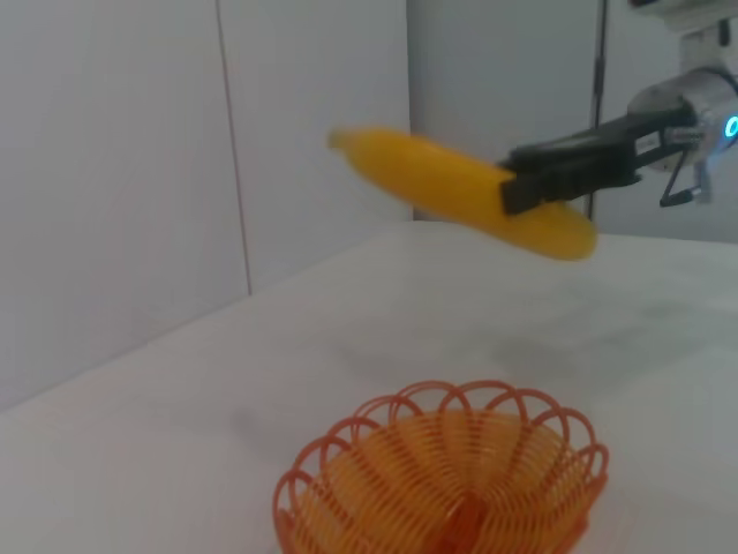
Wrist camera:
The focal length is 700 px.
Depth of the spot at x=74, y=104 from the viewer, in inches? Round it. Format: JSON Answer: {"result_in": 20}
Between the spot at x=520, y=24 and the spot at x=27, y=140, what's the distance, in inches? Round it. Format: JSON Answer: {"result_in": 24}
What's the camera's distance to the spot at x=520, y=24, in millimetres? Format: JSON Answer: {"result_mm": 860}
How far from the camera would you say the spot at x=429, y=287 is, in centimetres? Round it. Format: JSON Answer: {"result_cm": 71}
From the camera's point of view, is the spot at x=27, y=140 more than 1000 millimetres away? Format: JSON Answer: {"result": false}
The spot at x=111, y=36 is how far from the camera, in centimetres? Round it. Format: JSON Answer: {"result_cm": 53}
